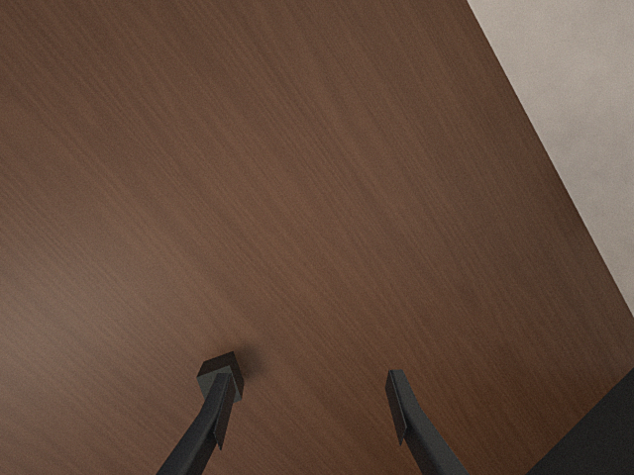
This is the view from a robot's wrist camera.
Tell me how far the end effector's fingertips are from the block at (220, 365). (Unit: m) 0.20
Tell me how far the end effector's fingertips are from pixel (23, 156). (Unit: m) 0.34
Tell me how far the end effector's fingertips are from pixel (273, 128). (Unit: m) 0.26
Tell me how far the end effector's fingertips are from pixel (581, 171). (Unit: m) 0.44
